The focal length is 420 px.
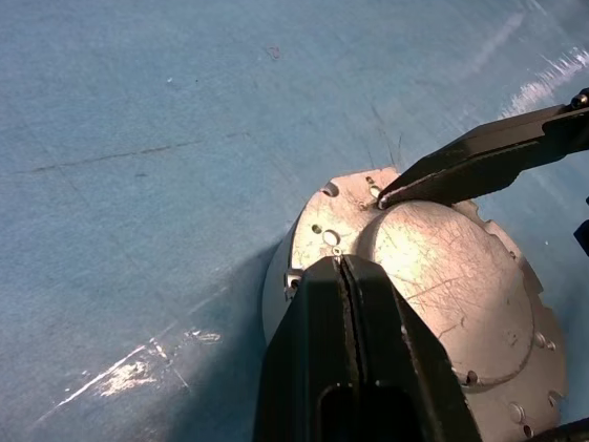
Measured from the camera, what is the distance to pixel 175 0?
0.670 feet

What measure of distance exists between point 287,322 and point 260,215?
0.087m

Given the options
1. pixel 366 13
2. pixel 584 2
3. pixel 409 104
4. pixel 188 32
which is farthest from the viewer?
pixel 584 2

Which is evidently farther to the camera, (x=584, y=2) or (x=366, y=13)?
(x=584, y=2)

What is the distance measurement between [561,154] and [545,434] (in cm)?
9.5

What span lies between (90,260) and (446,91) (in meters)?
0.234

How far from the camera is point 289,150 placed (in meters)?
0.182

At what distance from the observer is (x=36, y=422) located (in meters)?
0.101

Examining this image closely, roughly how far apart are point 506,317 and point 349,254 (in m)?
0.049

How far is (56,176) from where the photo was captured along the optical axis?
133 mm

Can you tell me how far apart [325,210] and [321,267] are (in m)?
0.025

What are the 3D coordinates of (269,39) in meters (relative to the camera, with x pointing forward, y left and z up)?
(0.218, 0.013, 0.097)

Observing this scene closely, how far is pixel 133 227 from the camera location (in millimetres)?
135

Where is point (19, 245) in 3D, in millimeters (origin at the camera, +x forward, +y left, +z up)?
(119, 79, -7)

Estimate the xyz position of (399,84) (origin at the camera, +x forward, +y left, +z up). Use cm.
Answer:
(24.6, -6.3, 8.2)

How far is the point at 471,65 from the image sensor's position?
0.993ft

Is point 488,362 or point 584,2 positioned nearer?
point 488,362

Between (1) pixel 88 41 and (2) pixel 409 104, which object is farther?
(2) pixel 409 104

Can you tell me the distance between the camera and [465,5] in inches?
14.20

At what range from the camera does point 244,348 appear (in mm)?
131

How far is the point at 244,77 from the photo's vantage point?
7.66 inches

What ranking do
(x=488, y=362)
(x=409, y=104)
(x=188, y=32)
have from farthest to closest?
1. (x=409, y=104)
2. (x=188, y=32)
3. (x=488, y=362)

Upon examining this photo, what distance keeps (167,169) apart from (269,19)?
125 millimetres
